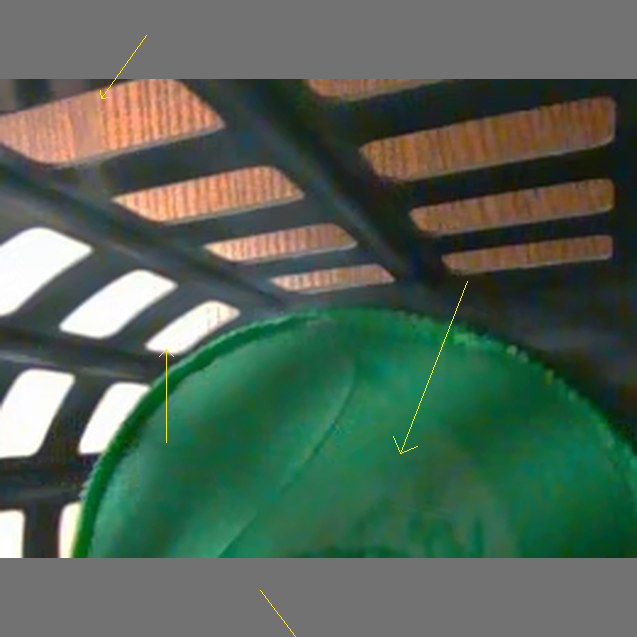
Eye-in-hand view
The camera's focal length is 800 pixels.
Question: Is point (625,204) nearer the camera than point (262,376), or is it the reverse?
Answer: Point (262,376)

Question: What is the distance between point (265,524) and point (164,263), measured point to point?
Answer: 54 millimetres

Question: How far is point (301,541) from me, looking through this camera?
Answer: 78 millimetres

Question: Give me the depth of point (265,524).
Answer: 80 millimetres

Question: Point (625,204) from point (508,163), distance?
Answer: 24 millimetres

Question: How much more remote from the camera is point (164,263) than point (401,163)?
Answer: 31 millimetres

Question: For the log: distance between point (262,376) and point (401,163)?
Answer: 29 millimetres

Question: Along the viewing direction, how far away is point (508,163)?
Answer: 91 millimetres

